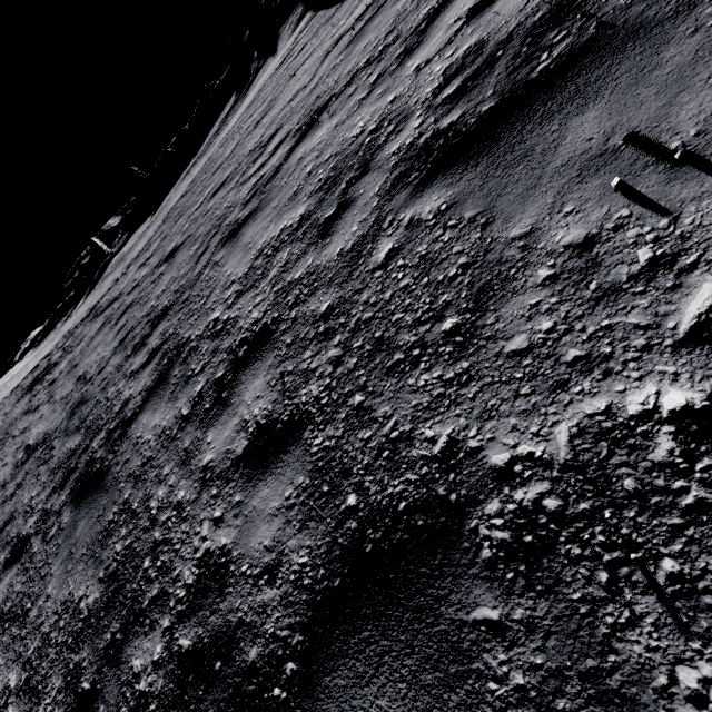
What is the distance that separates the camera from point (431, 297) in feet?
6.23

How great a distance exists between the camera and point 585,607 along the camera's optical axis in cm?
99

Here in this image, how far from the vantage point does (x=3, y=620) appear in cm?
455

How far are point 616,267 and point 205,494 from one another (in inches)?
109

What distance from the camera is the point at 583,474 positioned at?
1121 mm

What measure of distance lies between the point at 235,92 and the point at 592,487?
151 feet

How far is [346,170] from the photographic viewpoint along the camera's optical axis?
3.48 m

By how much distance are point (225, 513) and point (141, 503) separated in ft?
4.91

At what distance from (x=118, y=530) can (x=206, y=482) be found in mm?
1514

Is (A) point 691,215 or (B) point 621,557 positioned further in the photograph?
(A) point 691,215

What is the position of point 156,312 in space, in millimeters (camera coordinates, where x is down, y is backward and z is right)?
(-830, -6727, -3773)

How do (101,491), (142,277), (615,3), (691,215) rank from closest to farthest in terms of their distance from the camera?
(691,215)
(615,3)
(101,491)
(142,277)

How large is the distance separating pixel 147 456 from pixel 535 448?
12.3ft

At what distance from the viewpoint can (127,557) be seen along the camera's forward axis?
300 centimetres

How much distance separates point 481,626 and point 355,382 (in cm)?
121

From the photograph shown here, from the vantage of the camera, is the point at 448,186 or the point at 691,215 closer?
the point at 691,215

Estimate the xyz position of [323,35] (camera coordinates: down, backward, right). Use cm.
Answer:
(-847, -939, -87)

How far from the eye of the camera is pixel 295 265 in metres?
3.28

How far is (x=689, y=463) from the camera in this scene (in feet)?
3.18

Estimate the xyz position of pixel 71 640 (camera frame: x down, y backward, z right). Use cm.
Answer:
(244, -305, -244)

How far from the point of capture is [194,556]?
236 centimetres

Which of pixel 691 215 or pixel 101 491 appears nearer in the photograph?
pixel 691 215

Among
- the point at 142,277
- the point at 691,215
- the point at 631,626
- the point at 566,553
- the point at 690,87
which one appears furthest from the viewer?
the point at 142,277
